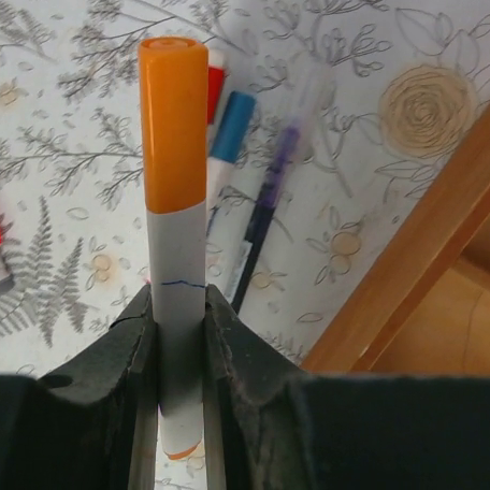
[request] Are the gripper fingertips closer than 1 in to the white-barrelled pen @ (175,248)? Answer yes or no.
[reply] No
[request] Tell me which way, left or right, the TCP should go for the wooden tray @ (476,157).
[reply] Should be right.
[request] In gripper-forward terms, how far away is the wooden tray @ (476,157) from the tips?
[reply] Around 5.5 cm to go.
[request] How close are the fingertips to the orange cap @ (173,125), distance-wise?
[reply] 7.7 cm, roughly.
